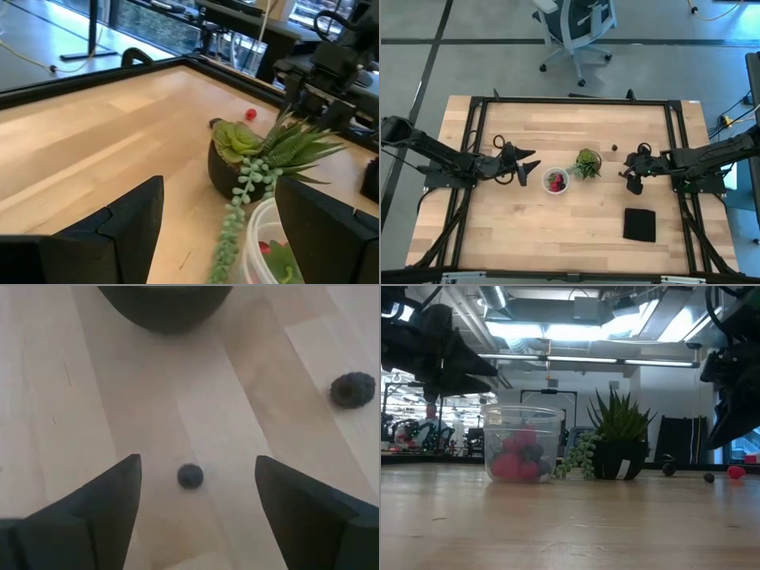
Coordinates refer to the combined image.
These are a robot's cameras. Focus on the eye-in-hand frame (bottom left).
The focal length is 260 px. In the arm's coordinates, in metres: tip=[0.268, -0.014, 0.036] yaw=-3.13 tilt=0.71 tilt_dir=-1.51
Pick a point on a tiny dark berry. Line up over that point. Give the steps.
Tiny dark berry: pixel (190, 475)
Where the gripper would land: (198, 486)
Gap right in the picture ≈ -0.005 m
Gap up in the picture ≈ 0.006 m
Picture right, in the arm's axes = (cos(yaw), sin(yaw)) = (cos(-3.13), sin(-3.13)) = (-1.000, -0.012)
Picture up, in the arm's axes = (-sin(yaw), cos(yaw)) = (0.012, -1.000)
Move = gap right × picture right + gap up × picture up = -0.005 × (-1.000, -0.012) + 0.006 × (0.012, -1.000) = (0.005, -0.006) m
Target = tip + move = (0.268, -0.014) + (0.005, -0.006) = (0.273, -0.020) m
Distance to move = √(0.005² + (-0.006)²) = 0.008 m
Lined up before the move (within 0.02 m)? 0.008 < 0.02, so yes
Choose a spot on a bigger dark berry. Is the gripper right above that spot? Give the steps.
Bigger dark berry: pixel (353, 389)
Where the gripper would land: (198, 486)
Gap right in the picture ≈ 0.098 m
Gap up in the picture ≈ 0.058 m
Picture right, in the arm's axes = (cos(yaw), sin(yaw)) = (cos(-3.13), sin(-3.13)) = (-1.000, -0.012)
Picture up, in the arm's axes = (-sin(yaw), cos(yaw)) = (0.012, -1.000)
Move = gap right × picture right + gap up × picture up = 0.098 × (-1.000, -0.012) + 0.058 × (0.012, -1.000) = (-0.097, -0.059) m
Target = tip + move = (0.268, -0.014) + (-0.097, -0.059) = (0.171, -0.073) m
Distance to move = √((-0.097)² + (-0.059)²) = 0.114 m
Lined up (within 0.02 m)? 0.114 ≥ 0.02, so no
